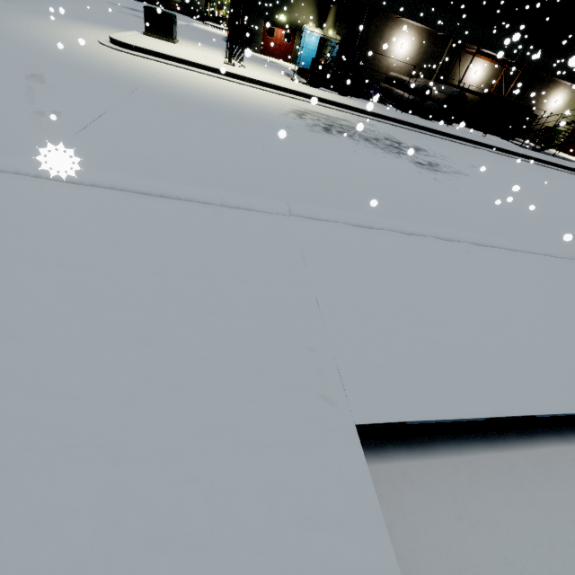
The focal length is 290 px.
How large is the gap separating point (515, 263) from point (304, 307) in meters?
3.62

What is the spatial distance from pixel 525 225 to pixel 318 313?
276 inches

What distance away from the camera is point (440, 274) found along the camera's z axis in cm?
331

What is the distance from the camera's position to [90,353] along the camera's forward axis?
1.63 meters

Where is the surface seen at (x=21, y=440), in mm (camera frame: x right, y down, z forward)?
(-1169, 672, 1262)

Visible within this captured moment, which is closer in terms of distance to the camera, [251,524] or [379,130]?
[251,524]

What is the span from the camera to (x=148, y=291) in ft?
6.77

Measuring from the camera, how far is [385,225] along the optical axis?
12.7 ft

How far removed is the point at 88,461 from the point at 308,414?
108 centimetres

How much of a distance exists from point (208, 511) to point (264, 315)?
1.21m

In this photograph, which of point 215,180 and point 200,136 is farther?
point 200,136

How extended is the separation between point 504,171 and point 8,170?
15.1 meters

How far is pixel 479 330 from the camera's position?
2.71 meters

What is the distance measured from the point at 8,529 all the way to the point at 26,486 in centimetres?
14

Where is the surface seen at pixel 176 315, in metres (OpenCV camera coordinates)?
(-0.76, 0.20, 1.98)

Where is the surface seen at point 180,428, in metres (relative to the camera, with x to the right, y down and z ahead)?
(-0.54, 0.71, 1.45)

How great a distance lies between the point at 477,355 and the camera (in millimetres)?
2432

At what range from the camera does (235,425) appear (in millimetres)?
1531

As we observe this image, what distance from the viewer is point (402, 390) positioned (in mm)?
1973

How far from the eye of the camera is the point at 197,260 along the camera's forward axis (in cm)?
247

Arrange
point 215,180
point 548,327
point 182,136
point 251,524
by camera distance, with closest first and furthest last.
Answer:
point 251,524
point 548,327
point 215,180
point 182,136

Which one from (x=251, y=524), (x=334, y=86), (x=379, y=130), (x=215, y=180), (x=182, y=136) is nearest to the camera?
(x=251, y=524)

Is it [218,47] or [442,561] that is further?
[218,47]
